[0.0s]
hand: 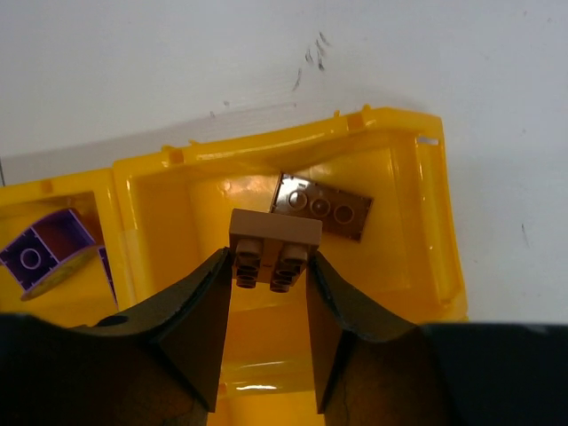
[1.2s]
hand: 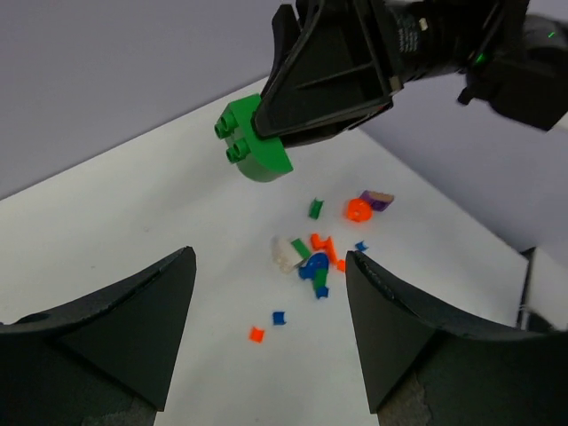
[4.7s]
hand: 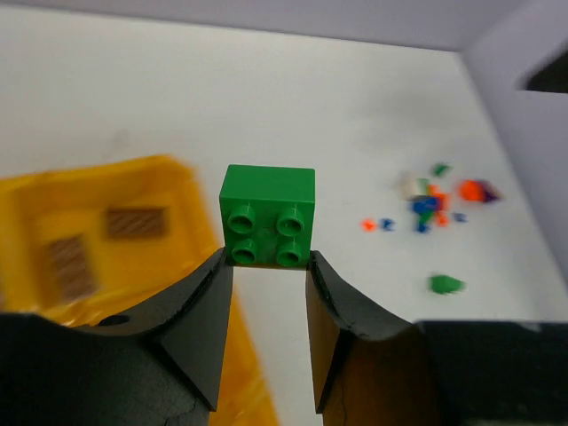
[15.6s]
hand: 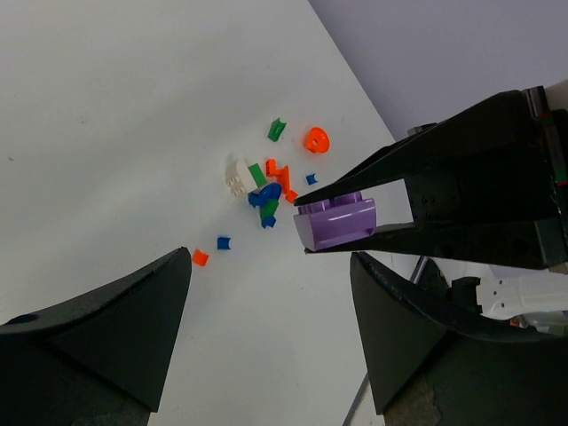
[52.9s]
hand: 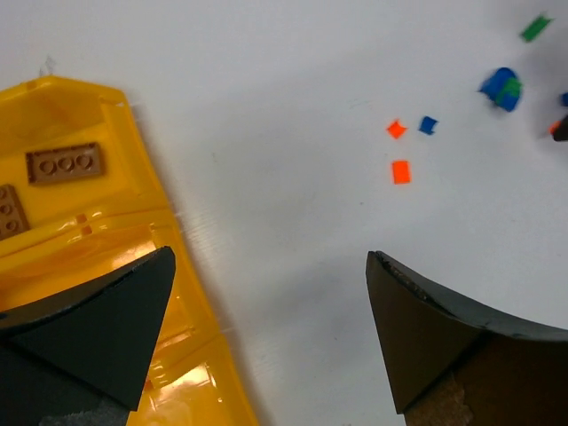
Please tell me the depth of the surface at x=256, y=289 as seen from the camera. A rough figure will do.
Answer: 344 mm
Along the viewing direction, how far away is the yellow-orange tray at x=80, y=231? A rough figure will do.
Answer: 253 mm
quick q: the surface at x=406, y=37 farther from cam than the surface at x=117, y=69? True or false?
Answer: true
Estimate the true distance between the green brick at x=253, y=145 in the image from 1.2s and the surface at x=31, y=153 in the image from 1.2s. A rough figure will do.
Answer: 386 mm
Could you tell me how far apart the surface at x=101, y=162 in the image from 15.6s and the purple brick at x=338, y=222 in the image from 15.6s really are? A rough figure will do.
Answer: 331 mm
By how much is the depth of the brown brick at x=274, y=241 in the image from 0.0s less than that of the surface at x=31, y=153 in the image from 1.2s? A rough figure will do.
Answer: 311 mm
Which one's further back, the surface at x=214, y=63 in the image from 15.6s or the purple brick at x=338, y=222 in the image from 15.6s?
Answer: the surface at x=214, y=63 in the image from 15.6s
